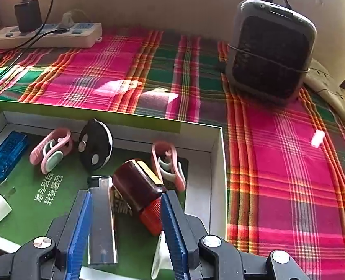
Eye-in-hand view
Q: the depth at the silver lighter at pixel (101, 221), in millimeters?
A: 162 mm
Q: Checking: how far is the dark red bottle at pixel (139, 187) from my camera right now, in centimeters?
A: 16.5 cm
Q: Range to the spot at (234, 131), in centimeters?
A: 27.1 cm
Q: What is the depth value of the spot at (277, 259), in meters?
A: 0.072 m
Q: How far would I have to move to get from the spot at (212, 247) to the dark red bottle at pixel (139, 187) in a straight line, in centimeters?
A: 9.4 cm
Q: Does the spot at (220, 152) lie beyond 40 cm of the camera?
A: no
